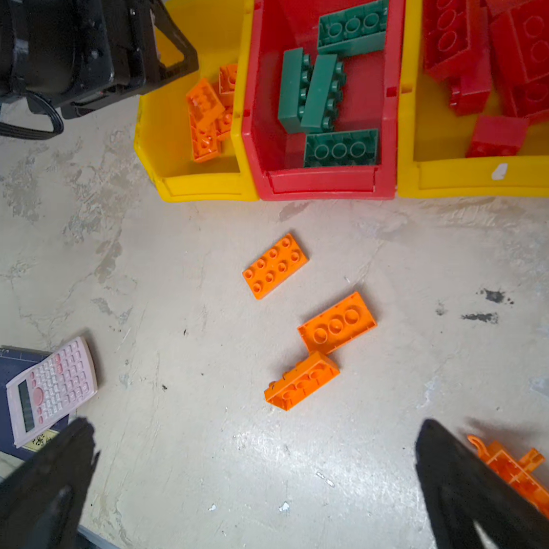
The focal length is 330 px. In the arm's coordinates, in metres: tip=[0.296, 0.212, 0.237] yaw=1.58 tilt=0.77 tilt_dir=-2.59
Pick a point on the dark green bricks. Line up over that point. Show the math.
Dark green bricks: pixel (319, 96)
Where the gripper would land: (363, 362)
Offset right in the picture ≈ -0.020 m
Offset up in the picture ≈ 0.218 m
Picture right, in the arm's axes = (cos(yaw), sin(yaw)) = (cos(1.58), sin(1.58)) = (-0.009, 1.000)
Picture up, in the arm's axes = (-sin(yaw), cos(yaw)) = (-1.000, -0.009)
Move = offset right × picture right + offset up × picture up = -0.020 × (-0.009, 1.000) + 0.218 × (-1.000, -0.009) = (-0.218, -0.022) m
New position = tip + move = (0.296, 0.212) + (-0.218, -0.022) = (0.078, 0.190) m
Length of the move = √((-0.218)² + (-0.022)²) = 0.219 m
Lined up before the move (within 0.02 m)? 0.219 ≥ 0.02, so no
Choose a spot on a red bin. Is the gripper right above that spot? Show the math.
Red bin: pixel (324, 187)
Where the gripper would land: (363, 362)
Offset right in the picture ≈ -0.020 m
Offset up in the picture ≈ 0.139 m
Picture right, in the arm's axes = (cos(yaw), sin(yaw)) = (cos(1.58), sin(1.58)) = (-0.009, 1.000)
Picture up, in the arm's axes = (-sin(yaw), cos(yaw)) = (-1.000, -0.009)
Move = offset right × picture right + offset up × picture up = -0.020 × (-0.009, 1.000) + 0.139 × (-1.000, -0.009) = (-0.139, -0.021) m
New position = tip + move = (0.296, 0.212) + (-0.139, -0.021) = (0.157, 0.191) m
Length of the move = √((-0.139)² + (-0.021)²) = 0.141 m
Lined up (within 0.02 m)? 0.141 ≥ 0.02, so no
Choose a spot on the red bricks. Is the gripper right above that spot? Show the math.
Red bricks: pixel (527, 45)
Where the gripper would land: (363, 362)
Offset right in the picture ≈ 0.126 m
Offset up in the picture ≈ 0.207 m
Picture right, in the arm's axes = (cos(yaw), sin(yaw)) = (cos(1.58), sin(1.58)) = (-0.009, 1.000)
Picture up, in the arm's axes = (-sin(yaw), cos(yaw)) = (-1.000, -0.009)
Move = offset right × picture right + offset up × picture up = 0.126 × (-0.009, 1.000) + 0.207 × (-1.000, -0.009) = (-0.208, 0.124) m
New position = tip + move = (0.296, 0.212) + (-0.208, 0.124) = (0.088, 0.336) m
Length of the move = √((-0.208)² + 0.124²) = 0.242 m
Lined up (within 0.02 m)? 0.242 ≥ 0.02, so no
